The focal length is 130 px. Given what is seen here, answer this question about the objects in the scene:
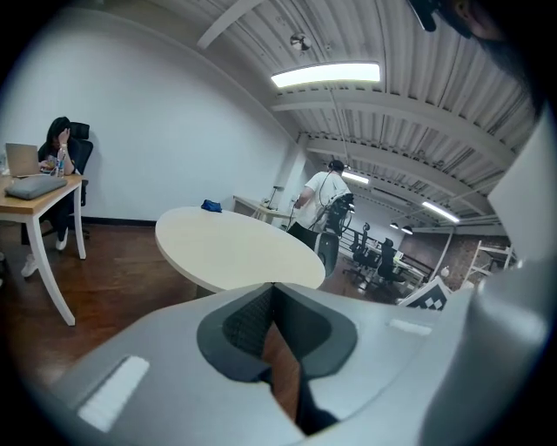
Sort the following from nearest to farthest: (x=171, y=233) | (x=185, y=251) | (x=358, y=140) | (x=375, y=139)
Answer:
(x=185, y=251), (x=171, y=233), (x=375, y=139), (x=358, y=140)

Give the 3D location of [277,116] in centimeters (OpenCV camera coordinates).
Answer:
(3.2, -207.8, 219.7)

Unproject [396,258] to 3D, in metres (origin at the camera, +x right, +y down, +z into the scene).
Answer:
(2.872, 0.884, 2.416)

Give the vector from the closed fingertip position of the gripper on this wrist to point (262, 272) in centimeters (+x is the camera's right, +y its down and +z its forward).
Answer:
(-5.5, 12.8, 33.8)

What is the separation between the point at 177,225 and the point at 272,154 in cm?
261.9

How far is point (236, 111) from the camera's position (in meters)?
1.662

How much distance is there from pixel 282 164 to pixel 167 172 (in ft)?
7.825

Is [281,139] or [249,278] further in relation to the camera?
[281,139]

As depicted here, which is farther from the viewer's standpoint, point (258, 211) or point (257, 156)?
point (257, 156)

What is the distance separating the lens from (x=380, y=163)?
212.1 centimetres

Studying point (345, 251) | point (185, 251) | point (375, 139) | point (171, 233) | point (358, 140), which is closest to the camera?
point (185, 251)

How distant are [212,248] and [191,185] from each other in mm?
1715

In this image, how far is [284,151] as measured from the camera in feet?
9.427

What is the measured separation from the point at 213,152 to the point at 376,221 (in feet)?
15.844

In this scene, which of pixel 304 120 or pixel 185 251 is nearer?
pixel 185 251

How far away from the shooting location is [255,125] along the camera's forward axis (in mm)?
2040

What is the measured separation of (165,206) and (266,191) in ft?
6.687

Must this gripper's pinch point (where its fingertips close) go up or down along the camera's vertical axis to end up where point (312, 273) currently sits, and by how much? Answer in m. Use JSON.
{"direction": "down", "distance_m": 0.186}

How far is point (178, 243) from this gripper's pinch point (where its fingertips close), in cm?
44.8

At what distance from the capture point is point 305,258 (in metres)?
0.722

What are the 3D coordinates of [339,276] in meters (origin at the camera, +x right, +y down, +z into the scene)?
(1.230, 1.062, 2.263)

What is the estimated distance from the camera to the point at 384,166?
84.46 inches

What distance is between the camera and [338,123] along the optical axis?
208.5cm

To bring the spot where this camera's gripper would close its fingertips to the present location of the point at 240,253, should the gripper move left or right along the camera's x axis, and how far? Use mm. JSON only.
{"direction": "left", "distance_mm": 151}

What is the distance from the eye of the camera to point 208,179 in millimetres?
1874

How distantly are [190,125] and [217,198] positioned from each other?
1193 millimetres

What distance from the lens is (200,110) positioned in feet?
4.286
